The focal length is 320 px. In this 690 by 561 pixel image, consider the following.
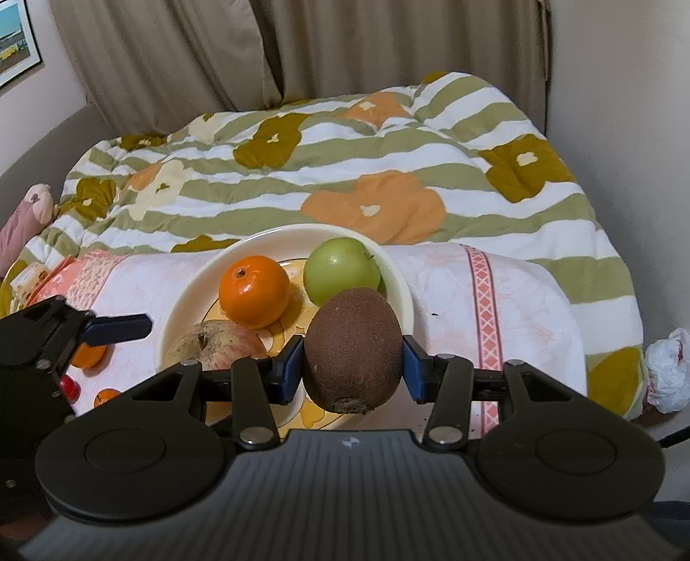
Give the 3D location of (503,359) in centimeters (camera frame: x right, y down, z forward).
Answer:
(10.9, 6.6, 20.2)

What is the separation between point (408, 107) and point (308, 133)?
0.394 meters

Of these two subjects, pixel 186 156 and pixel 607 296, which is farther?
pixel 186 156

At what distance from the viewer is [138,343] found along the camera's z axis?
27.2 centimetres

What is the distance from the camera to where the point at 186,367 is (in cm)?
8.6

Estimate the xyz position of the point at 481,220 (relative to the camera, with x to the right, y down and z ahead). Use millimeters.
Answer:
(237, -81, 540)

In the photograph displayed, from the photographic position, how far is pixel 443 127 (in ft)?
2.730

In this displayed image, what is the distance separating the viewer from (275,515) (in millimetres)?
37

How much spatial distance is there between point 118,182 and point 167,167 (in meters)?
0.288

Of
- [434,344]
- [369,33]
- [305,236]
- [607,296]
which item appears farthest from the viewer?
[369,33]

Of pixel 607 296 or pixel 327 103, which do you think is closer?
pixel 607 296

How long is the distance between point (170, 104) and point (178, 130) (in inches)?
6.14

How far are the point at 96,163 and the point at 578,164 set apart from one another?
1.907 meters

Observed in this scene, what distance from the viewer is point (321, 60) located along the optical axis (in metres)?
1.067

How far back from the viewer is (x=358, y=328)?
123 millimetres

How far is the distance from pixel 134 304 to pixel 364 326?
317mm

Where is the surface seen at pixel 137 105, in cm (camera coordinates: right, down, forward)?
(-109.7, -82.8, 124.9)

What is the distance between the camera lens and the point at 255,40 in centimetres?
88.5

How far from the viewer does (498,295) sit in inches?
9.28

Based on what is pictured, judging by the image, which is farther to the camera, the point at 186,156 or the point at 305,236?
the point at 186,156

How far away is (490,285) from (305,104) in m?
1.117

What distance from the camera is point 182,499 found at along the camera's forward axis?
36 mm

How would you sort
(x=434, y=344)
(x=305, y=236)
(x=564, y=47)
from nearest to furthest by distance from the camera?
1. (x=434, y=344)
2. (x=305, y=236)
3. (x=564, y=47)
